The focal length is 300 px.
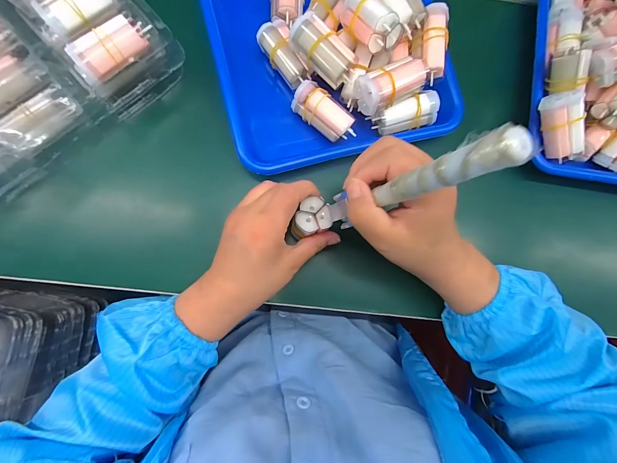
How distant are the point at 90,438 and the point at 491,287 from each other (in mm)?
356

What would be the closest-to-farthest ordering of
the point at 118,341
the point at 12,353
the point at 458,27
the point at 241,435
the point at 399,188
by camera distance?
the point at 399,188
the point at 241,435
the point at 118,341
the point at 12,353
the point at 458,27

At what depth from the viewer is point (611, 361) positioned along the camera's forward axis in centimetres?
25.9

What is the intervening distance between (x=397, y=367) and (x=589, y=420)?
17.4cm

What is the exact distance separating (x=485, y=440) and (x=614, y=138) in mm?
342

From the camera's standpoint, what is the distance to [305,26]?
0.271 metres

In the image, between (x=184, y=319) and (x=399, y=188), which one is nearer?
(x=399, y=188)

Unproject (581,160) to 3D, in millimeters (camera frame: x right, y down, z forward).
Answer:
(308, -81, 334)

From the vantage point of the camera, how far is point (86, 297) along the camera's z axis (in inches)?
21.27

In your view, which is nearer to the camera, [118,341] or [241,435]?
[241,435]

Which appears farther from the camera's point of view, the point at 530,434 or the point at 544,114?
the point at 544,114

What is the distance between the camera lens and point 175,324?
0.851 ft

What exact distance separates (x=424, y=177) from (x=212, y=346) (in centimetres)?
23.5

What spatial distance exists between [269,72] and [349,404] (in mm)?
349

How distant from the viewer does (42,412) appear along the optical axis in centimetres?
26.3

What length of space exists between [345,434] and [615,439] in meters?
0.189

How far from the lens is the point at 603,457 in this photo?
0.670ft

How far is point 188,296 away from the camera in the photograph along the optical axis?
0.905ft

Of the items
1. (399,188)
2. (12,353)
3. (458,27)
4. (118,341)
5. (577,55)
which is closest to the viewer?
(399,188)

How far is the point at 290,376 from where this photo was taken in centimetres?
30.6

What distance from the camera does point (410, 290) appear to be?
0.331 metres

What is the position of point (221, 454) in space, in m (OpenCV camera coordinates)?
(-0.060, 0.153, 0.203)

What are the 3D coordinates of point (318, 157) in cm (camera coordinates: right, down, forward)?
(1.1, -7.9, 31.6)
